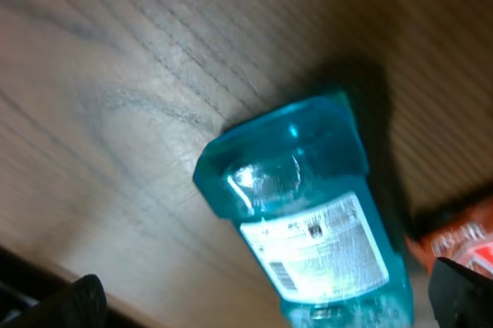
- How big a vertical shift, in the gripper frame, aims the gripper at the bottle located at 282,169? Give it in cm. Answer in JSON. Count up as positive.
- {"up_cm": 2.2}
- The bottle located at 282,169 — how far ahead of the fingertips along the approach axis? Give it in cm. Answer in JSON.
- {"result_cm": 4.3}
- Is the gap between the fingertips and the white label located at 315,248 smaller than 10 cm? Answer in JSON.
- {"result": true}
